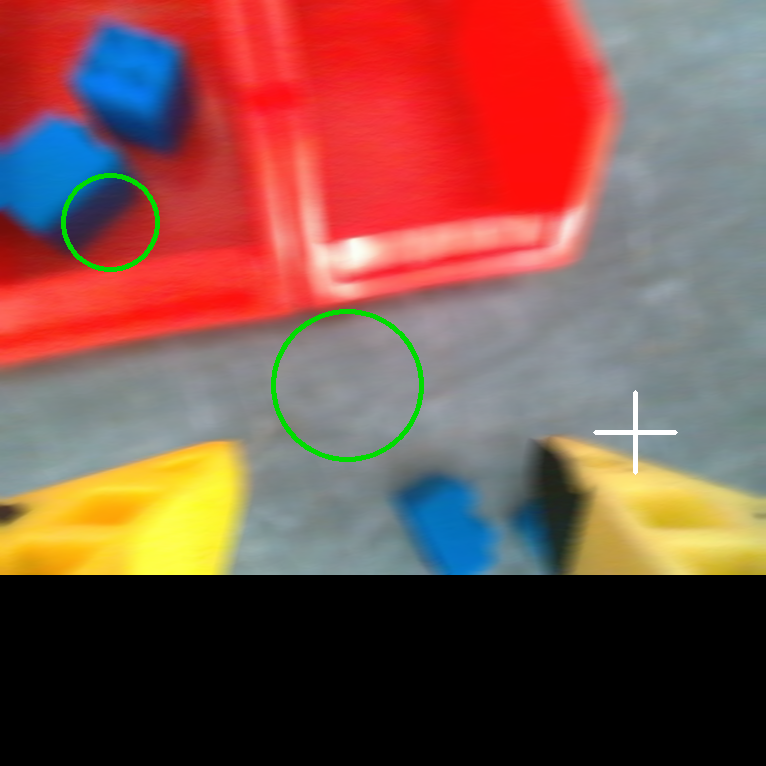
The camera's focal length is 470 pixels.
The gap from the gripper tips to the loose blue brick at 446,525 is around 9 centimetres.
